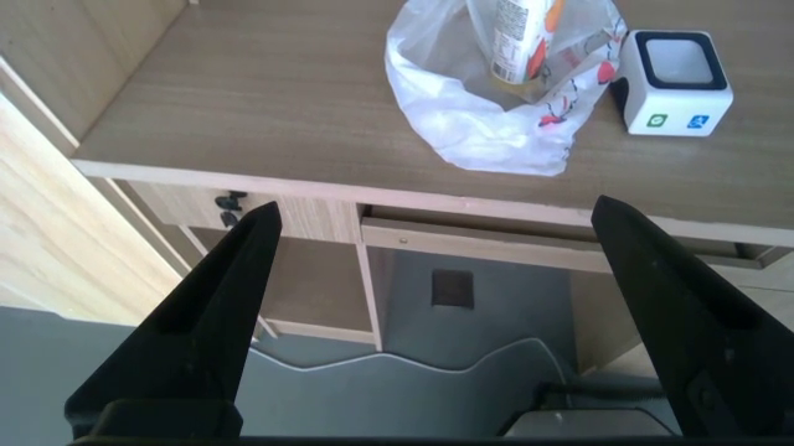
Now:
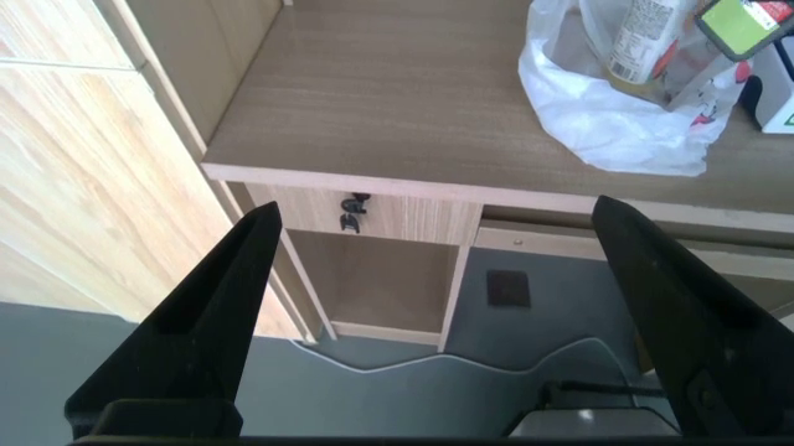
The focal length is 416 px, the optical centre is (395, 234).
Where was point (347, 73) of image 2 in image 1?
[236, 72]
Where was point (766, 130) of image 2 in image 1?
[631, 131]
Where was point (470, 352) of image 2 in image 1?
[409, 351]
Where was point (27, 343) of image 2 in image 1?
out of view
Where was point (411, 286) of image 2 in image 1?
[348, 285]
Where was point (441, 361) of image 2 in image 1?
[380, 360]
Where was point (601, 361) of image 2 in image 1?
[538, 361]
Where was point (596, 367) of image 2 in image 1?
[532, 367]
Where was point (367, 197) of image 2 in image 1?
[244, 195]
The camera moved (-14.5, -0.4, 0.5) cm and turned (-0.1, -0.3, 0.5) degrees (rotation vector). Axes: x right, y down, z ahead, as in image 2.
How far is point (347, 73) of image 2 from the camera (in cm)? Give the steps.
In image 1: (236, 72)
Lens distortion: small
Without the rotation = (236, 72) rotated by (0.1, 0.3, -0.5) degrees = (237, 73)
Disparity in x = 237 − 347 = -110 px
Pixels from centre = 237 − 395 = -158 px
Depth = (focal length × move right − pixels from centre × move ahead) / disparity = (416 × (-14.5) − (-158) × 0.5) / (-110) = (-6032 − (-79)) / (-110) = -5953 / (-110) = 54.1 cm
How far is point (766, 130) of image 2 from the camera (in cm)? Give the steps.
In image 1: (631, 131)
Lens distortion: small
Without the rotation = (631, 131) rotated by (0.1, 0.3, -0.5) degrees = (633, 128)
Disparity in x = 633 − 766 = -133 px
Pixels from centre = 633 − 395 = 238 px
Depth = (focal length × move right − pixels from centre × move ahead) / disparity = (416 × (-14.5) − 238 × 0.5) / (-133) = (-6032 − 119) / (-133) = -6151 / (-133) = 46.2 cm
